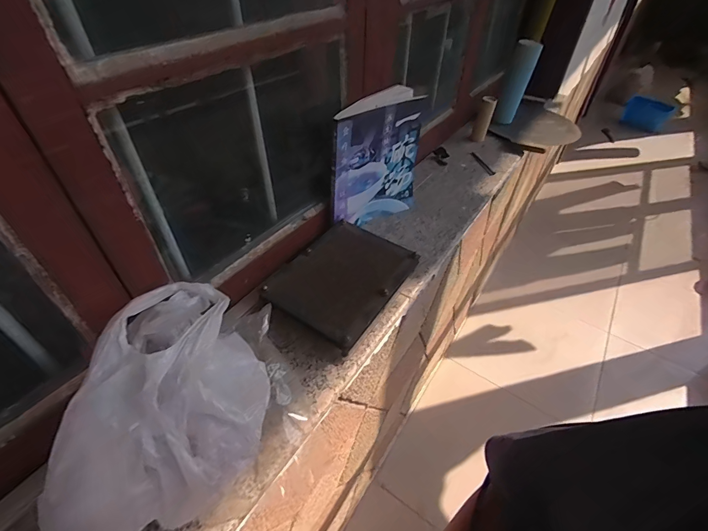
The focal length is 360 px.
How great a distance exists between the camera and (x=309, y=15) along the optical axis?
0.40 m

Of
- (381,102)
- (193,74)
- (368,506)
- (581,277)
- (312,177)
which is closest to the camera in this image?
(193,74)

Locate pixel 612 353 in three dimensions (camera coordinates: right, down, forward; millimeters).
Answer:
(1208, 410, 1678)

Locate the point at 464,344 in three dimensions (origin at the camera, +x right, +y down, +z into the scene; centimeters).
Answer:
(53.5, 37.9, 173.3)

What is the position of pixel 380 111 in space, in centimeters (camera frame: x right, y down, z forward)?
(3.8, -22.0, 51.4)

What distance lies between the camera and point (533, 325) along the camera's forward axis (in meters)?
1.77

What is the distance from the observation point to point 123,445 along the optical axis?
10.43 inches

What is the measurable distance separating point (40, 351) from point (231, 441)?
0.22m

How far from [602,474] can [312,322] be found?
315 millimetres

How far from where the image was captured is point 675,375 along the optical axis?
4.832ft

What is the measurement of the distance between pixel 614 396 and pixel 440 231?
149.0 centimetres

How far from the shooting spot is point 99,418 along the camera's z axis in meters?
0.26

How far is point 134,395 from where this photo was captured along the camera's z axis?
269 mm

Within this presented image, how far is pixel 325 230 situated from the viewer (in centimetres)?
57.0

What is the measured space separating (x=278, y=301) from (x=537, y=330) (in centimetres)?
167.1

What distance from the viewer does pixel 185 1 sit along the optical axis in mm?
377

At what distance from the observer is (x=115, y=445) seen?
264 millimetres

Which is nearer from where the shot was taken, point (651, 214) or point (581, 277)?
point (581, 277)

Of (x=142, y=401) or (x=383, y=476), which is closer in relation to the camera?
(x=142, y=401)

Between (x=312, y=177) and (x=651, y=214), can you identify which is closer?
(x=312, y=177)

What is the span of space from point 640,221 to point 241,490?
2730 mm

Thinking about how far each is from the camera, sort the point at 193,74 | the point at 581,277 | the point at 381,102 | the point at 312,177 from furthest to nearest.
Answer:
1. the point at 581,277
2. the point at 312,177
3. the point at 381,102
4. the point at 193,74

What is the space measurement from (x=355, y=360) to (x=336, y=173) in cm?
27.2
